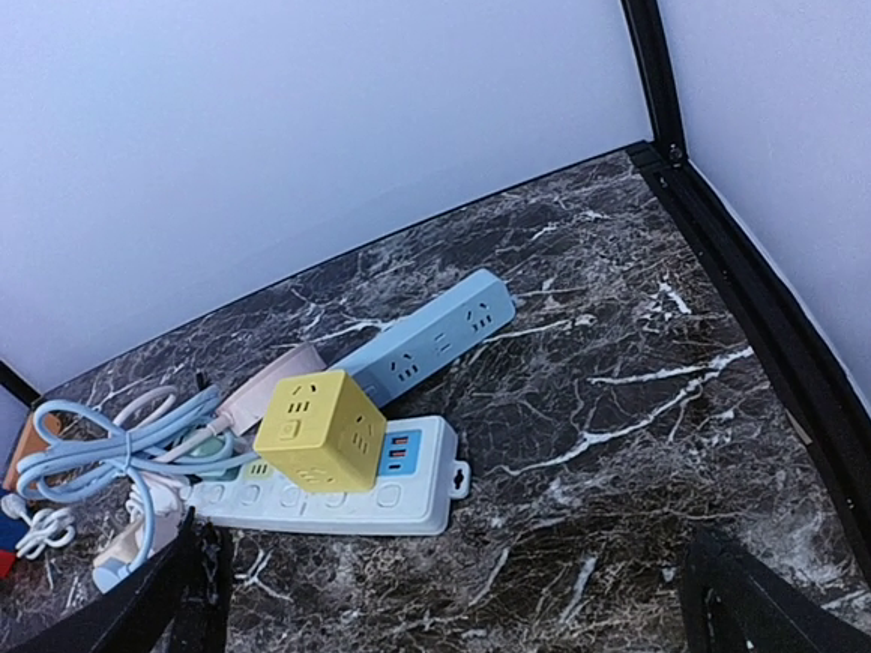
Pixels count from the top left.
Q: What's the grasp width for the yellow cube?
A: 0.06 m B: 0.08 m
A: B
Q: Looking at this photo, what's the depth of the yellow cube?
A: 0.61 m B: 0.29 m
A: B
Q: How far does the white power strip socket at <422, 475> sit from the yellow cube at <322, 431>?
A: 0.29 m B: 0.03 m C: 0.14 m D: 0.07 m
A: D
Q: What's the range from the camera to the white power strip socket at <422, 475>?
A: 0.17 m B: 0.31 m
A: B
